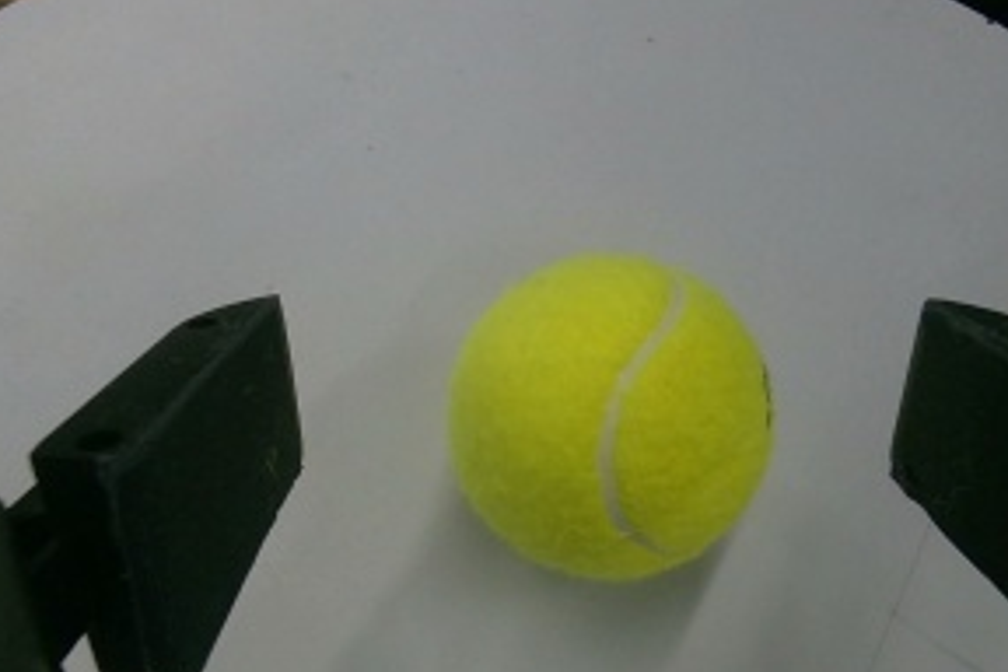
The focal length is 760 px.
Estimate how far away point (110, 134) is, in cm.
20.9
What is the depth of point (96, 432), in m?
0.070
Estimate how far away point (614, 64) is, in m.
0.256
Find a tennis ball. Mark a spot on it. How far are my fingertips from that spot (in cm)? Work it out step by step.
Where the fingertips would meet: at (582, 373), depth ≈ 10.8 cm
Tennis ball: at (607, 379), depth ≈ 13.1 cm
Ahead = object depth − fingertip depth = 13.1 − 10.8 = 2.3 cm
Right of the fingertips ≈ 0.5 cm
Down from the fingertips ≈ 0.0 cm
Total distance = √(ahead² + right² + down²) = √(2.3² + 0.5² + 0.0²) = 2.4 cm
